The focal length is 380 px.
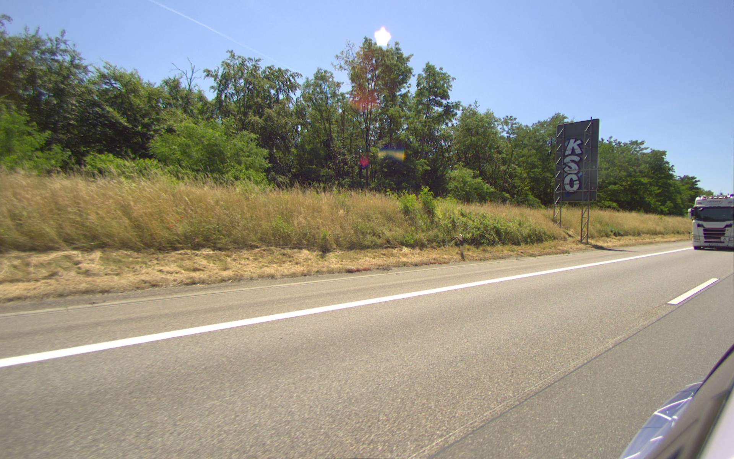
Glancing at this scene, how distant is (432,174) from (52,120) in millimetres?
33458

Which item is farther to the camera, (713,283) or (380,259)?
(380,259)

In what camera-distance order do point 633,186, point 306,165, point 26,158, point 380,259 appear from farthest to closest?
point 633,186 > point 306,165 > point 26,158 > point 380,259

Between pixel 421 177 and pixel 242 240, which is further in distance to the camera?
pixel 421 177

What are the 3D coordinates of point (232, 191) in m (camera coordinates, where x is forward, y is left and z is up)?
(13.55, 4.63, 1.16)

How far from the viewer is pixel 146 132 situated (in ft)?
95.5

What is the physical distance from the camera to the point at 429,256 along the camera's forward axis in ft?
49.8

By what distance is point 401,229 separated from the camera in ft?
54.8

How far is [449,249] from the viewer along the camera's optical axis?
55.7ft

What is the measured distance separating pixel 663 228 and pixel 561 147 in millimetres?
26373

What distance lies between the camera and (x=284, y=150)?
39350 mm

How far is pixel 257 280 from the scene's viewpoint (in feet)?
32.0

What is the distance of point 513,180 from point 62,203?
2250 inches

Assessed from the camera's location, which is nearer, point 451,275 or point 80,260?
point 80,260

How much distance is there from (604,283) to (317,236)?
29.7ft

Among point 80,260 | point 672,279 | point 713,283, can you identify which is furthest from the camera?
point 672,279

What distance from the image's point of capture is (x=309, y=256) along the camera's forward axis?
12858mm

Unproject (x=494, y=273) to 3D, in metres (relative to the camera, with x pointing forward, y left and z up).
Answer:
(11.87, -4.14, -1.44)

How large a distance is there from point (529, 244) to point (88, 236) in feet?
67.6

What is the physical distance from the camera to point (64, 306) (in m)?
6.82

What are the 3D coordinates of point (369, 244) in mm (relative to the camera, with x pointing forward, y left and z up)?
(15293, -280, -744)

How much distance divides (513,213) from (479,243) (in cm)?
642

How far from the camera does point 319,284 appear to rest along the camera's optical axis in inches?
378
